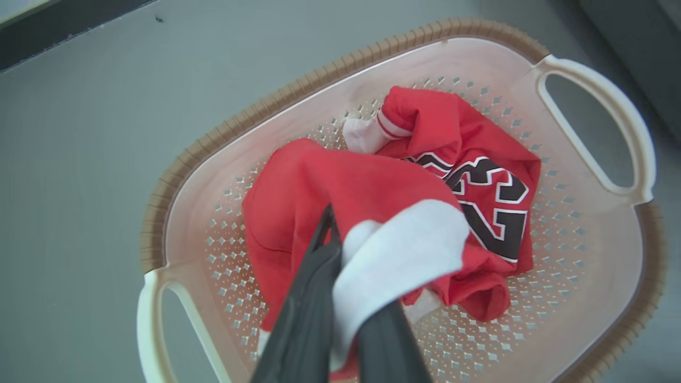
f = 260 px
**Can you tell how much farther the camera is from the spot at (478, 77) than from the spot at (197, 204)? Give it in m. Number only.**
0.032

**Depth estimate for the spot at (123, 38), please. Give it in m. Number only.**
0.310

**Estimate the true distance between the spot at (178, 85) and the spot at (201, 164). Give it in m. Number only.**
0.226

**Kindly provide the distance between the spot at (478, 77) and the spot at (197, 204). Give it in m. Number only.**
0.228

